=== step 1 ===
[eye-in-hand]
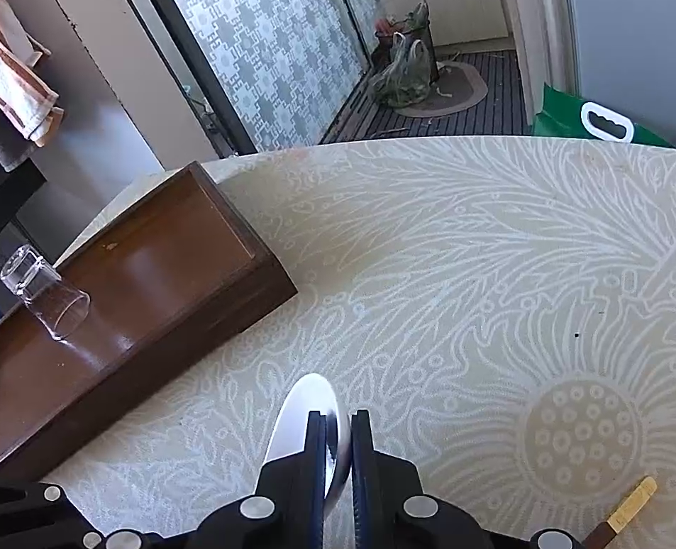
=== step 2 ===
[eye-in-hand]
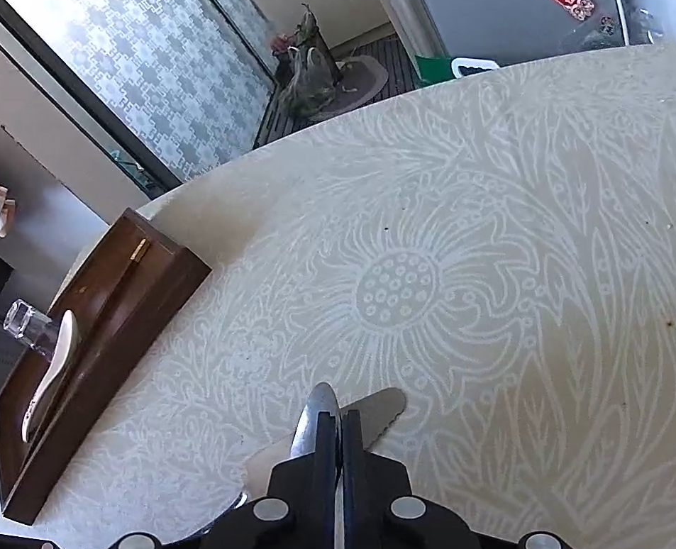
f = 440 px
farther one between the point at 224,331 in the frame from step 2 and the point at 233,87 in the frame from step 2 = the point at 233,87 in the frame from step 2
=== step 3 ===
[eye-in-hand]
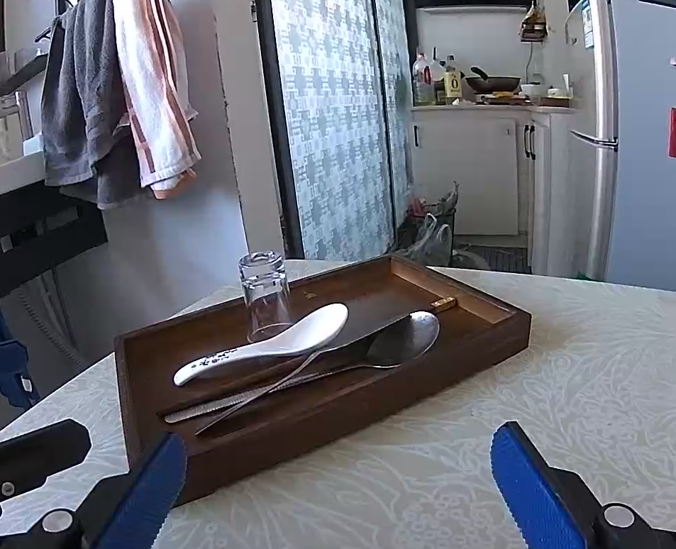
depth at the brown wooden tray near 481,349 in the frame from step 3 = 27.8 centimetres
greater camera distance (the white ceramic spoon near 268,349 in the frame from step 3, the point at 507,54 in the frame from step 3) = the point at 507,54 in the frame from step 3
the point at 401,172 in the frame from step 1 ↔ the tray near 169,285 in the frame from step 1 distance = 16.5 centimetres
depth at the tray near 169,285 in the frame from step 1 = 26.3 centimetres
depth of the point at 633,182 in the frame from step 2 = 18.3 centimetres
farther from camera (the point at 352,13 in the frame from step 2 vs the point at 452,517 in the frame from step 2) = the point at 352,13 in the frame from step 2
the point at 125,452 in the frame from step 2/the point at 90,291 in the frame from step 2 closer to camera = the point at 125,452 in the frame from step 2
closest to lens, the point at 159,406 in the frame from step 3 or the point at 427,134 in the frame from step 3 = the point at 159,406 in the frame from step 3
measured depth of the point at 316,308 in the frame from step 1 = 21.8 centimetres
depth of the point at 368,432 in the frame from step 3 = 24.2 centimetres
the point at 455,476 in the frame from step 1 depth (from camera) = 13.8 centimetres
